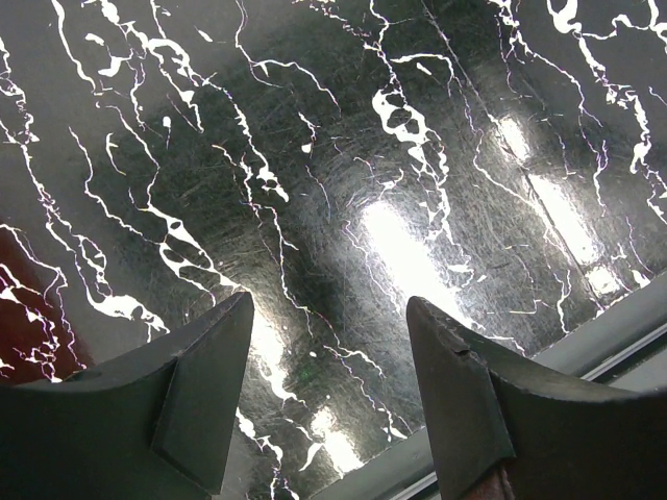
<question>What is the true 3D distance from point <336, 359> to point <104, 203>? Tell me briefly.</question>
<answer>Close to 7.1 inches.</answer>
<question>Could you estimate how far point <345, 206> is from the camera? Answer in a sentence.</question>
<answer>Its depth is about 10.3 inches.</answer>
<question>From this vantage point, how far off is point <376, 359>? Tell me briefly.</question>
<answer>10.5 inches from the camera.</answer>
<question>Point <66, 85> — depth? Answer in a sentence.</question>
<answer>It's roughly 10.0 inches from the lens.</answer>
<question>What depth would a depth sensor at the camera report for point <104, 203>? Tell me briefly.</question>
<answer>Approximately 10.1 inches.</answer>
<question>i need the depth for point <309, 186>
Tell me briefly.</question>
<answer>10.3 inches.</answer>
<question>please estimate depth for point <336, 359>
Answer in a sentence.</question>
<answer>I'd estimate 10.5 inches.</answer>
